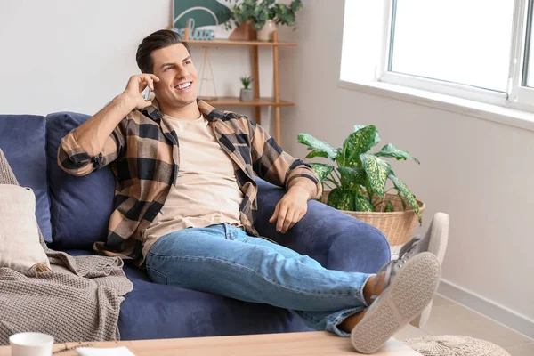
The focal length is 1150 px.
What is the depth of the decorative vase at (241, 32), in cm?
706.1
